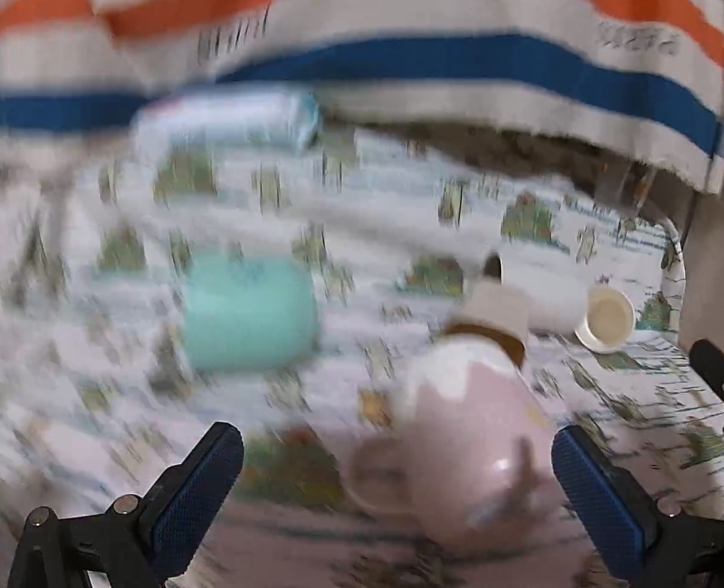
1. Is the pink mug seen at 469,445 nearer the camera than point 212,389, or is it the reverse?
the pink mug seen at 469,445
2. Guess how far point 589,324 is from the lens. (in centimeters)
41.3 cm
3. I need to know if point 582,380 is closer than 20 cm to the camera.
no
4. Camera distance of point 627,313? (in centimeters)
34.3 cm
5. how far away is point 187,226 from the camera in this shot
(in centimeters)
37.4 cm
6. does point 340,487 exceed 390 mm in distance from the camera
no
